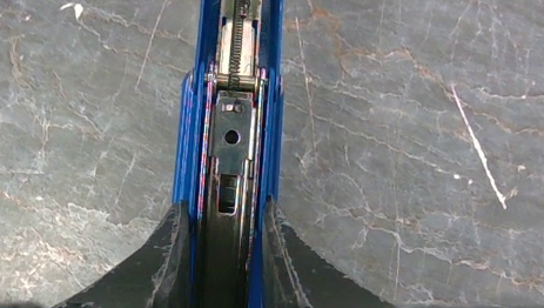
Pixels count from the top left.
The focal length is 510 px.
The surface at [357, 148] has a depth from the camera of 25.9 centimetres.
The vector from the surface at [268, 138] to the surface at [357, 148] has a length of 12.7 centimetres.
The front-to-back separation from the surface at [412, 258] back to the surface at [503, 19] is 4.1 centimetres.
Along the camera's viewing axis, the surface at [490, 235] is 25.6 centimetres out.
